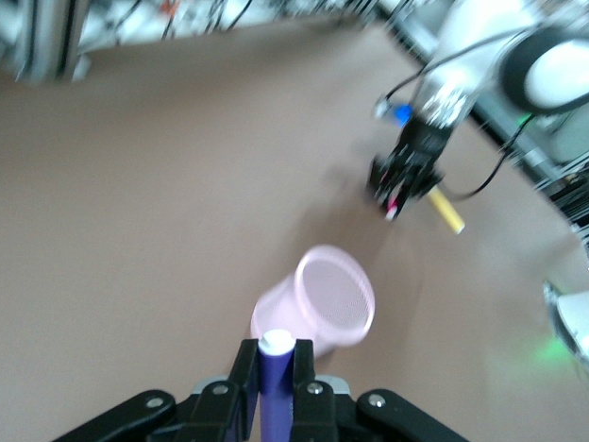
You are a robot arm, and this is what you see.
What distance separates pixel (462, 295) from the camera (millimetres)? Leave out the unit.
623
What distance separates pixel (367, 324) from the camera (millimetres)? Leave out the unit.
295
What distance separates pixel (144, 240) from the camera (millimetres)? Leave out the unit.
360
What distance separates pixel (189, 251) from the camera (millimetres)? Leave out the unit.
381
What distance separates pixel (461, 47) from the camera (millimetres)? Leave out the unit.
467
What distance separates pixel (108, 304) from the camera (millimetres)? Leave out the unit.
310
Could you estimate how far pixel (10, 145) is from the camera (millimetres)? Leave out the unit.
340
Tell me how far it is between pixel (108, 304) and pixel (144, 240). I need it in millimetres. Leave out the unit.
73
